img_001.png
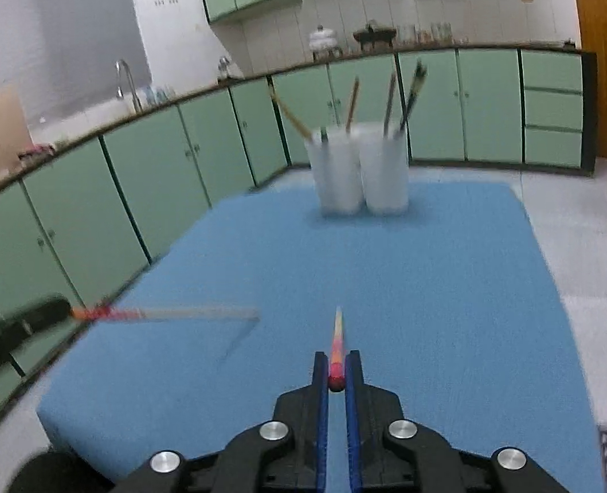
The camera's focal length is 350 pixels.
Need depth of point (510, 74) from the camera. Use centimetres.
About 154.7 cm.
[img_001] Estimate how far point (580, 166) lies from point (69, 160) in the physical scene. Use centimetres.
About 265.8 cm.
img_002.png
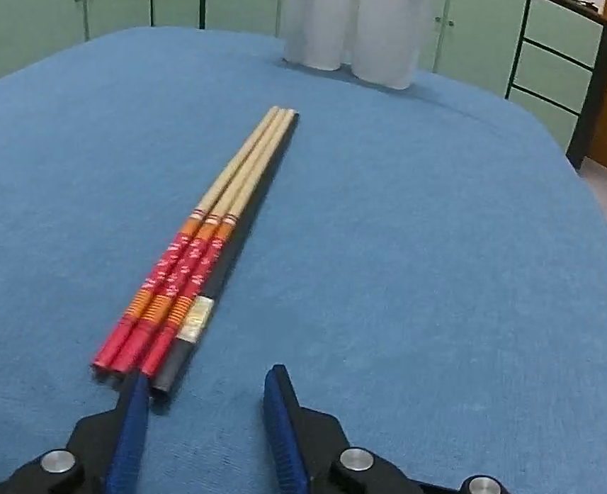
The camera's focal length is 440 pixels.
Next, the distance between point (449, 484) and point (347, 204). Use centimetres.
About 14.5 cm.
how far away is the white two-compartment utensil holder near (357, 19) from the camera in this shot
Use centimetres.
About 40.1 cm.
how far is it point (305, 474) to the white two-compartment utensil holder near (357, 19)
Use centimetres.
About 42.9 cm.
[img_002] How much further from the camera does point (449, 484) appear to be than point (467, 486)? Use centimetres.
About 3.9 cm.
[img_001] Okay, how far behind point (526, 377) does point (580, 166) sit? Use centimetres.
About 134.1 cm.
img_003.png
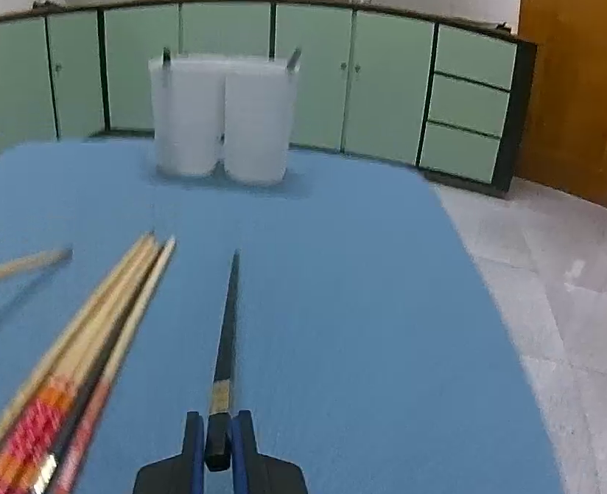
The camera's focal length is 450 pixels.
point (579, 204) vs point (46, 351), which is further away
Point (579, 204).
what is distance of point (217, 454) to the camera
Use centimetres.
About 11.0 cm.
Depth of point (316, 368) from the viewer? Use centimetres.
About 24.6 cm.
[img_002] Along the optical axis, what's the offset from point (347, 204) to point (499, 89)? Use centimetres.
About 159.2 cm.
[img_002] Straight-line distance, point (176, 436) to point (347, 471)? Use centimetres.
About 5.7 cm.
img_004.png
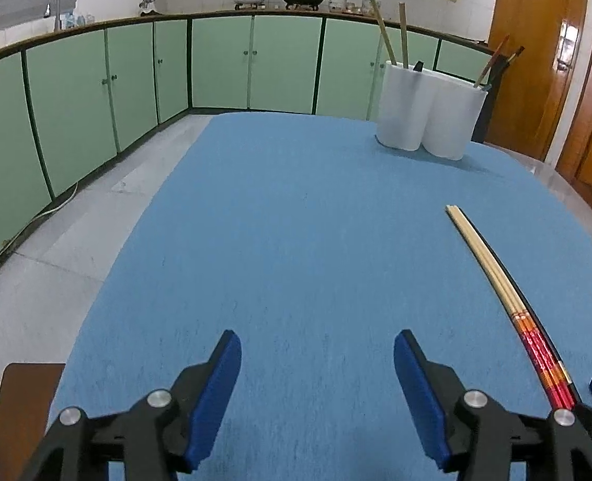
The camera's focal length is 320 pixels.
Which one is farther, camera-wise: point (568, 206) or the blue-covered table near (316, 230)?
Point (568, 206).
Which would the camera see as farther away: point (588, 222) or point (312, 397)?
Point (588, 222).
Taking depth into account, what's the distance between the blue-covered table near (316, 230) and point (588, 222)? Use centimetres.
About 224.7 cm.
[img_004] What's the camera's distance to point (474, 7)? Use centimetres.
About 171.5 cm.
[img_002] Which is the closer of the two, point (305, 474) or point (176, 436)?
Point (305, 474).
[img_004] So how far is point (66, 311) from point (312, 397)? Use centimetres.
About 93.6 cm.
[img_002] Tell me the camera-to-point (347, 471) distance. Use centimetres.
About 7.7 cm.
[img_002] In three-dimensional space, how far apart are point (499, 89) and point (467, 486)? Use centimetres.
About 211.6 cm.
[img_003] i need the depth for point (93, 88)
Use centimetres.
About 212.7 cm.
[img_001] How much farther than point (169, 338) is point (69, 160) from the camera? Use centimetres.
About 87.7 cm.
